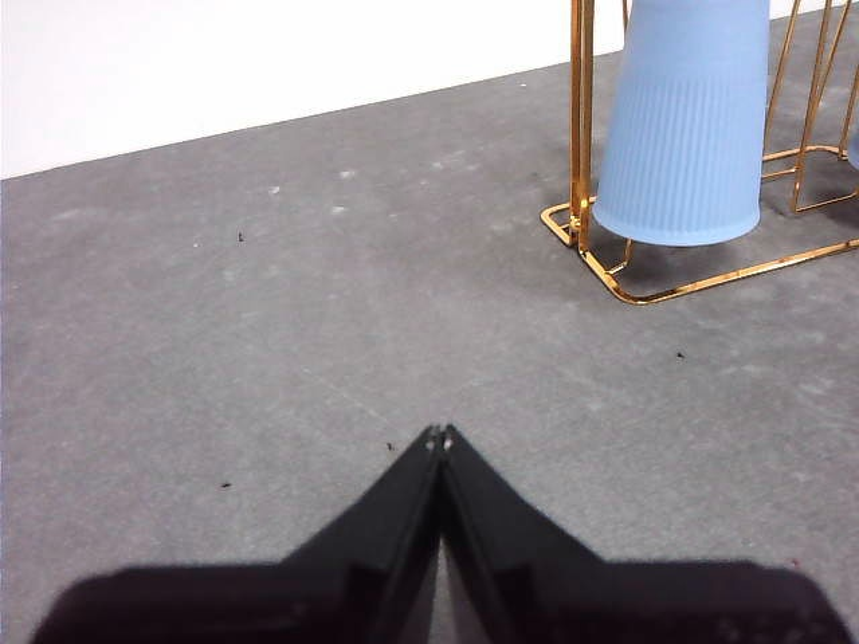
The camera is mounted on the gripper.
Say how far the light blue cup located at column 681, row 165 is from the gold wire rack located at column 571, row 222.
10.7 centimeters
